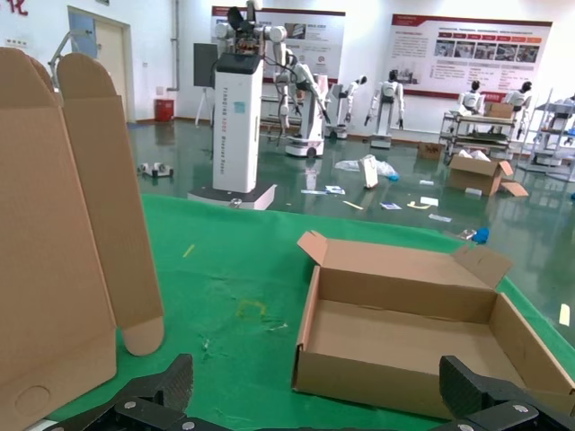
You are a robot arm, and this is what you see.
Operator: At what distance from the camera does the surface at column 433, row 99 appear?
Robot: Roughly 5.65 meters.
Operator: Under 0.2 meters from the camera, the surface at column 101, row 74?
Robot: Nope
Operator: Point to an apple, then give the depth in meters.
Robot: I don't see the apple anywhere in the frame.
